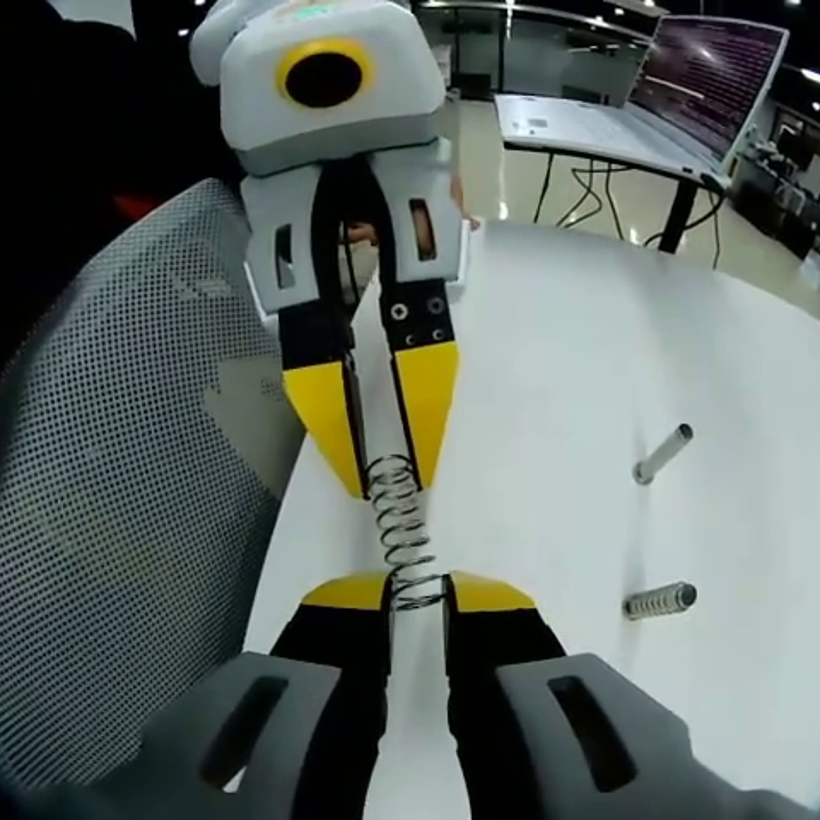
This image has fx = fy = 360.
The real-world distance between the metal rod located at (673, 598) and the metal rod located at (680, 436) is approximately 3.5 inches.
